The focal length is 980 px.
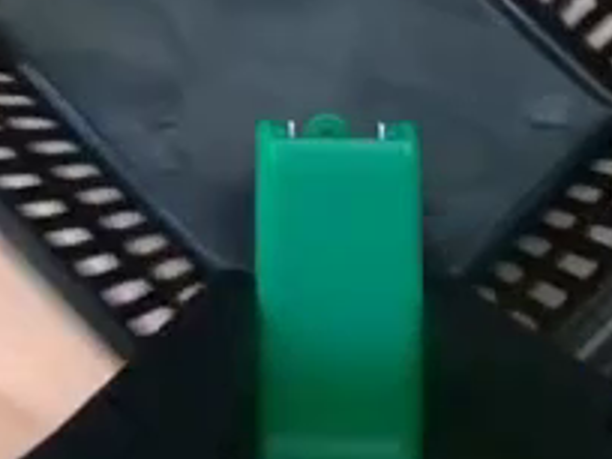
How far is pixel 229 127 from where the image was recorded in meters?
0.206

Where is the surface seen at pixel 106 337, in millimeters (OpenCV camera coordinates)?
(-32, 17, 156)

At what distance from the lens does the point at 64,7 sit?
0.679 ft

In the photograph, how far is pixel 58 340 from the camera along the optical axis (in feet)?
0.687

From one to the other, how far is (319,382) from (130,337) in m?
0.067

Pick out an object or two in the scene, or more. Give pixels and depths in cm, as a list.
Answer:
- green stapler (340, 304): 9.7 cm

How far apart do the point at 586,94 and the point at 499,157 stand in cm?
2.2

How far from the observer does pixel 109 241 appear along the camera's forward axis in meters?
0.179

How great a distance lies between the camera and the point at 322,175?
0.324ft

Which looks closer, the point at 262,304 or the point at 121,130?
the point at 262,304

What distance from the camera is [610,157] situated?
191mm

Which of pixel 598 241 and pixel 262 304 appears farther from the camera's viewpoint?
pixel 598 241

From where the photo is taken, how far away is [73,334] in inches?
8.24

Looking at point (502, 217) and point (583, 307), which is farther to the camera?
point (502, 217)

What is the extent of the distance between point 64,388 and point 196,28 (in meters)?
0.082

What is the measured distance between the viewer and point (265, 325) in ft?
0.318

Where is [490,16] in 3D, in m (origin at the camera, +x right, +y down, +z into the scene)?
(0.038, -0.045, 0.203)

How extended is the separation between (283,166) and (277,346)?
0.71 inches
